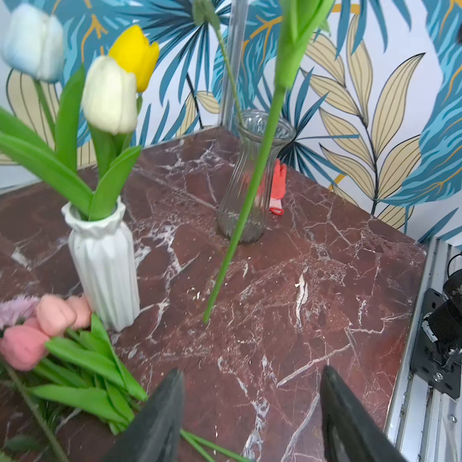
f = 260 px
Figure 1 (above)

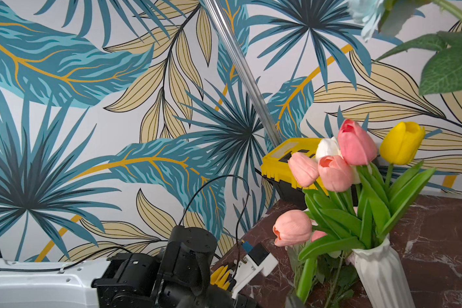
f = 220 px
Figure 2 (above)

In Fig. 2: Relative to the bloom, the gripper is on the left.
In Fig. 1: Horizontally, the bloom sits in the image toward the left.
